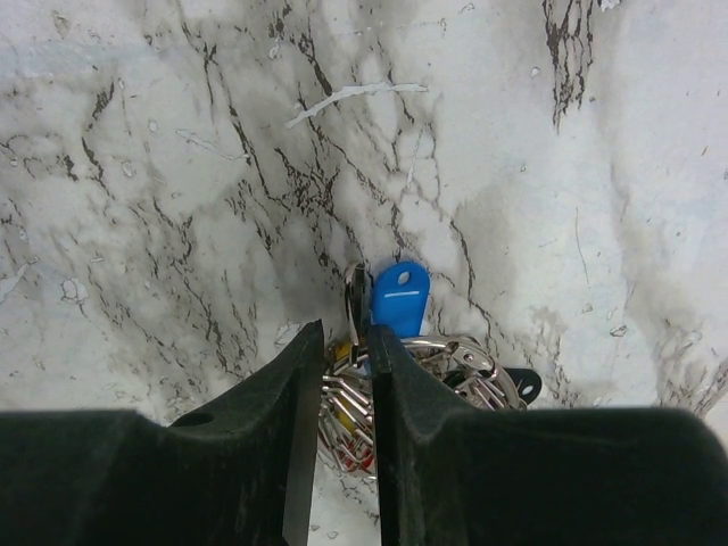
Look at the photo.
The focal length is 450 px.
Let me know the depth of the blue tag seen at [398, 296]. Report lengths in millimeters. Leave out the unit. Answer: 158
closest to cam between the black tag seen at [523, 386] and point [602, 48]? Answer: point [602, 48]
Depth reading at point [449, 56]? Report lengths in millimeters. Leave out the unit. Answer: 130
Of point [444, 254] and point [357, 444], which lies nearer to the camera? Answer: point [444, 254]
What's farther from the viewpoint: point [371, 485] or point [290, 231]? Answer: point [371, 485]
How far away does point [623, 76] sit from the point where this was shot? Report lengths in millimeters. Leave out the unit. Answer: 144
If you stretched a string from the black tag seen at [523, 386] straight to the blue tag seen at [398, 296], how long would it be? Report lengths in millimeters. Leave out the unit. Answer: 79
